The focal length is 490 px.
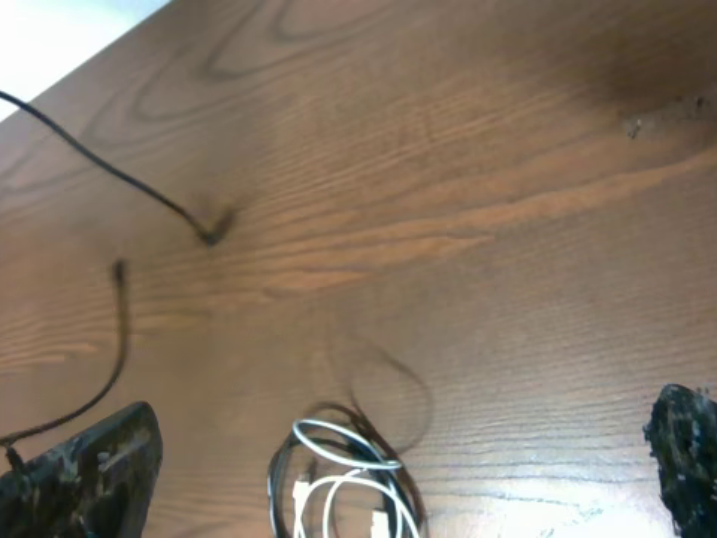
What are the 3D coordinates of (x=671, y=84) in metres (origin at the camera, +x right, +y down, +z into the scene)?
(0.193, -0.114, 0.282)

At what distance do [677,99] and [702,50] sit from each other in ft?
0.10

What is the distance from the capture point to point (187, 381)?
1.562 ft

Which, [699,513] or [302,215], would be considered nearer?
[699,513]

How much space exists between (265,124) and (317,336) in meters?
0.20

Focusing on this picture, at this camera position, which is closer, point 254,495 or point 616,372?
point 616,372

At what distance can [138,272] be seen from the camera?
0.53 metres

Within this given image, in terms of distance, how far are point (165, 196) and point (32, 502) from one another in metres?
0.48

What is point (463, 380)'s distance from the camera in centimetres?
33.7

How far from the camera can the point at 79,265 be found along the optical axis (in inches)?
22.81

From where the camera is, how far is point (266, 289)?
17.09 inches

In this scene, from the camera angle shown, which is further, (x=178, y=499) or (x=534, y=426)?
(x=178, y=499)

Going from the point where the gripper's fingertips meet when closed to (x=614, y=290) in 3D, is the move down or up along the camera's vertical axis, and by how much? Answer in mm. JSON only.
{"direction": "up", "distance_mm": 21}

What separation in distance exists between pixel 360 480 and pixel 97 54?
566 millimetres

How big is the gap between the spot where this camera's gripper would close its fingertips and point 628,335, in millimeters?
248

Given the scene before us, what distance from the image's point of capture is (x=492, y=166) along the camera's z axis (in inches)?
13.26

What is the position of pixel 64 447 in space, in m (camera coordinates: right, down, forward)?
(-0.045, 0.027, 0.077)

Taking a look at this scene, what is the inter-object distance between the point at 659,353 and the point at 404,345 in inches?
6.66

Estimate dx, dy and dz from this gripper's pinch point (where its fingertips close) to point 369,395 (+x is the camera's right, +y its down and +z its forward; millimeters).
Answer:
(2, 63, 280)

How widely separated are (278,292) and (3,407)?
459mm

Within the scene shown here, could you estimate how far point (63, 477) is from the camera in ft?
0.23

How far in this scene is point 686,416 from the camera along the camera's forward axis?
7.9cm

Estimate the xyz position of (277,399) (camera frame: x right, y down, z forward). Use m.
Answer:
(-0.068, 0.111, 0.420)

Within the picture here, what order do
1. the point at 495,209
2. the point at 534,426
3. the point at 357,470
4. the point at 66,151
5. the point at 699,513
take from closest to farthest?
1. the point at 699,513
2. the point at 534,426
3. the point at 495,209
4. the point at 357,470
5. the point at 66,151

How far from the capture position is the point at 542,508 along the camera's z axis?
0.995 ft

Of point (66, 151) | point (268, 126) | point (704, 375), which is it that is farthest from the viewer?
point (66, 151)

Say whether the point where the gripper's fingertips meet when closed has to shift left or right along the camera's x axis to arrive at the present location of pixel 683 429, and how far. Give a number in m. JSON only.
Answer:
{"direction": "right", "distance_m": 0.049}
